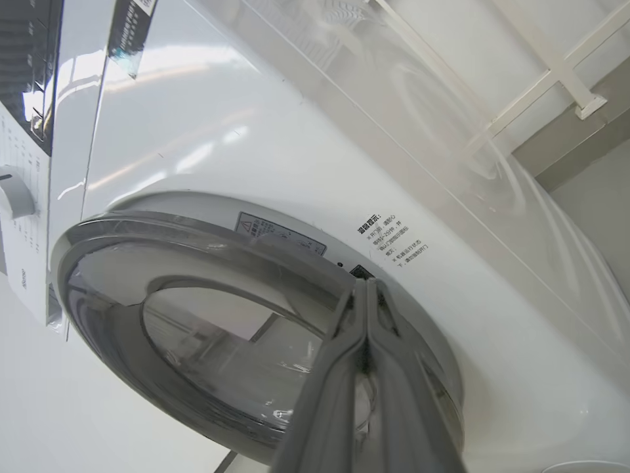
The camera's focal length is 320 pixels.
distance camera to the surface at <193, 82>: 227 millimetres
camera-to-surface at <173, 90> distance: 236 millimetres
camera depth of the surface at <615, 242>: 612 millimetres
the surface at <212, 28>–the surface at <579, 351> distance: 348 millimetres
farther from lens, the surface at <157, 382> or the surface at <579, 351>: The surface at <157, 382>
distance from the surface at <193, 82> to the surface at <615, 242>: 827 millimetres
the surface at <622, 94> camera depth: 798 millimetres
